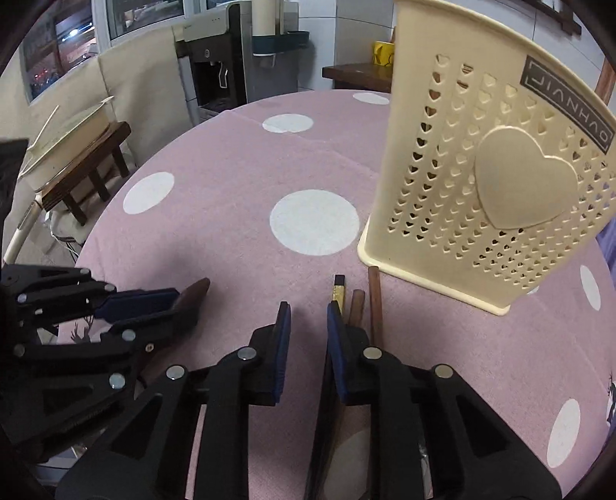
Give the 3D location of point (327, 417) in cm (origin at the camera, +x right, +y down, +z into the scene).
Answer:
(1.0, 8.7, 9.9)

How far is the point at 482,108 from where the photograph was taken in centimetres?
5.5

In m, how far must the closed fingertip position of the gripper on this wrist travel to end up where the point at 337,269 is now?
0.040

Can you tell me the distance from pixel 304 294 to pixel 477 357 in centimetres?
12.6

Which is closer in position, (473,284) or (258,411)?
(258,411)

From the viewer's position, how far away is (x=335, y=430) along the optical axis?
0.315ft

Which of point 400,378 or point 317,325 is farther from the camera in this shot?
point 317,325

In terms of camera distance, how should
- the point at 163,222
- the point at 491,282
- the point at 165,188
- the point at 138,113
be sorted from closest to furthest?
the point at 491,282
the point at 163,222
the point at 165,188
the point at 138,113

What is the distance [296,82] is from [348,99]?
53.9cm

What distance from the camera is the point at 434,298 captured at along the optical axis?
0.141 metres

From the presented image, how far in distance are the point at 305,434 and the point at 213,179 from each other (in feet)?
0.744

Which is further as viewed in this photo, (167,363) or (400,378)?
(167,363)

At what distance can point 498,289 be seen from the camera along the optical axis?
0.116 meters

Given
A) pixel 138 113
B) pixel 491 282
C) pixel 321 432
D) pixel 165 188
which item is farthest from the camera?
pixel 138 113

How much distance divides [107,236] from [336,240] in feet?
0.737

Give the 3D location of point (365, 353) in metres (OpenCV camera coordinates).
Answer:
(0.020, 0.037, 0.076)

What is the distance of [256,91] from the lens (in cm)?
64.3

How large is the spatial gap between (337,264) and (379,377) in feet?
0.323

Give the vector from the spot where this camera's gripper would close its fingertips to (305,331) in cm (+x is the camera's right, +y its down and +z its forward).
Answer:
(-0.3, 1.2, 0.2)

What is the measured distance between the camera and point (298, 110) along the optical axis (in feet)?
1.050

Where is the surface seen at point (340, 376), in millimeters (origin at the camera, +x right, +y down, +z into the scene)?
(11, 43, 71)

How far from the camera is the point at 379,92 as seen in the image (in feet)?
1.318

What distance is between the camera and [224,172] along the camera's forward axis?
0.224m

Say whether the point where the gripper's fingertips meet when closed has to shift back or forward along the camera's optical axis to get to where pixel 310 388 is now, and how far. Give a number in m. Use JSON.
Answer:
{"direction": "back", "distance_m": 0.018}

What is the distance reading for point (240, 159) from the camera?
236mm

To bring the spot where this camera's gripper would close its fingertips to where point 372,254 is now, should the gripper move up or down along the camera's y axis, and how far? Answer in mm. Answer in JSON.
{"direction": "up", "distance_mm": 33}
